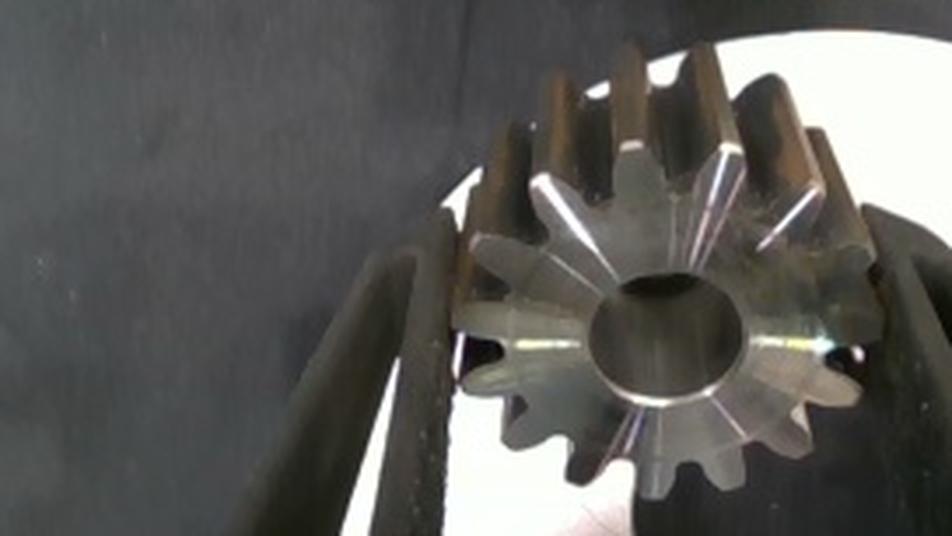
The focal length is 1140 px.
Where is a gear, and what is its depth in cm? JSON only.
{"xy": [666, 292], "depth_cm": 12.1}
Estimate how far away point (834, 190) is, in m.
0.117
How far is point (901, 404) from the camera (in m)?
0.105
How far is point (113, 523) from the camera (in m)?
0.182
